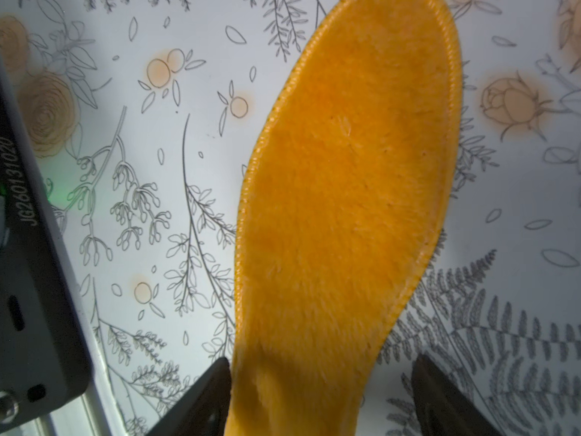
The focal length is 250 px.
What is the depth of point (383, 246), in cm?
9.5
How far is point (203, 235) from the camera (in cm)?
11.0
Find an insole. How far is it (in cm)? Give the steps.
Pixel: (349, 175)
Edge pixels: (239, 210), (436, 240)
Size in the image = sqrt((436 - 239)**2 + (240 - 210)**2) = 199 px
True size ~ 7.8 cm
Depth = focal length * true size / size in the image = 250 * 7.8 / 199 = 9.8 cm
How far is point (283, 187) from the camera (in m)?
0.099
